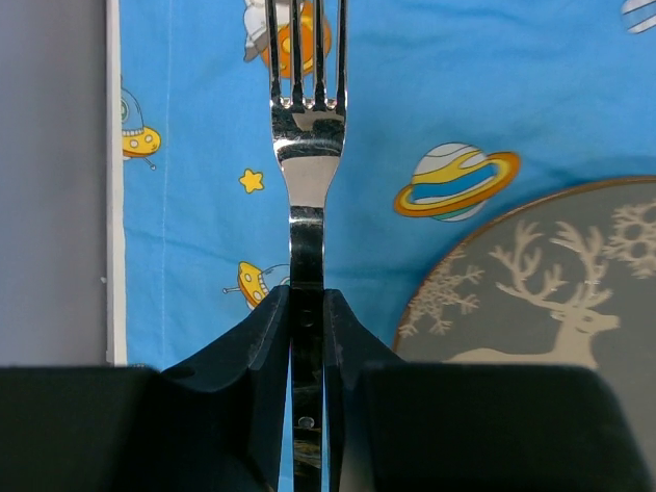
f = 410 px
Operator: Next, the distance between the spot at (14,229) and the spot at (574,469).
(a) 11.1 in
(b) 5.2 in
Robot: a
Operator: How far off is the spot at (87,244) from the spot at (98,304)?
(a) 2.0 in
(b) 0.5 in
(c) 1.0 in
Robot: a
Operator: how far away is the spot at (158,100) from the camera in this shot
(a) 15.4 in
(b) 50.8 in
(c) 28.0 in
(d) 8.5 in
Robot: d
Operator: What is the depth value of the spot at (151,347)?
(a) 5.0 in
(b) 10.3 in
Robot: b
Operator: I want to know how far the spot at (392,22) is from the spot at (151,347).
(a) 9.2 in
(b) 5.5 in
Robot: a
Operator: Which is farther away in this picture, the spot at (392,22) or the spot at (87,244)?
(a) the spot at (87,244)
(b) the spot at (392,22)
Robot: a
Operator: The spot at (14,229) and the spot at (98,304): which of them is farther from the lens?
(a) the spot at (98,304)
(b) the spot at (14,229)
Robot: a
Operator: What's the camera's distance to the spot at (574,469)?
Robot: 1.1 in
